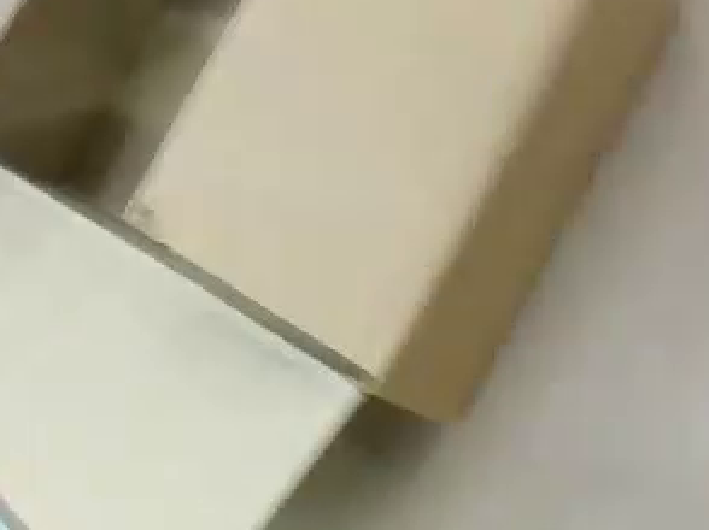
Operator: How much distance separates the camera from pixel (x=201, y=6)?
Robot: 57.7 cm.
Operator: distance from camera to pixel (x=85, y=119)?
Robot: 58.3 cm.
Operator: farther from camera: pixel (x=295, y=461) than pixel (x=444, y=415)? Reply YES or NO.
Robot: NO.
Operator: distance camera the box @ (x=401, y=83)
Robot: 33.2 cm.
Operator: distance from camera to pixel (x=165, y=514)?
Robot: 32.5 cm.
